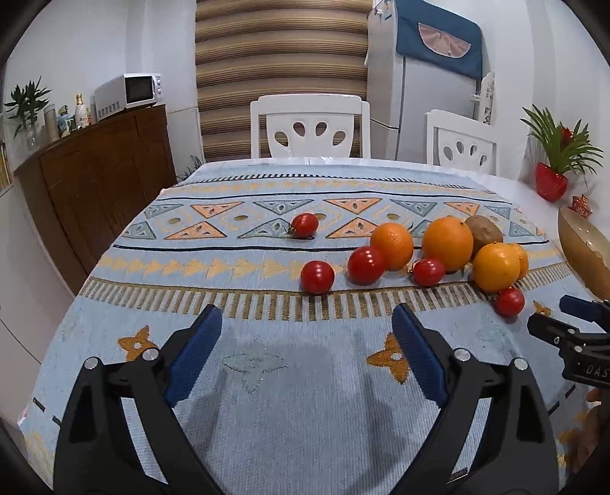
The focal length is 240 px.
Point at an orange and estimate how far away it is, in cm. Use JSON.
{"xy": [448, 241], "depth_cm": 19.7}
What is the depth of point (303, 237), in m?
0.260
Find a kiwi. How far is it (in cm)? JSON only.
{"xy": [483, 229], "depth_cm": 21.2}
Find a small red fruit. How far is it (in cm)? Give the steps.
Location: (316, 273)
Edges: (300, 277), (334, 277)
Apparent span = 334 - 300 = 34 px
Physical span ≈ 2.8 cm
Depth = focal length × physical span / apparent span = 240 × 2.8 / 34 = 19.8 cm
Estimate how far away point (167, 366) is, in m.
0.063
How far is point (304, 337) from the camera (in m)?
0.164
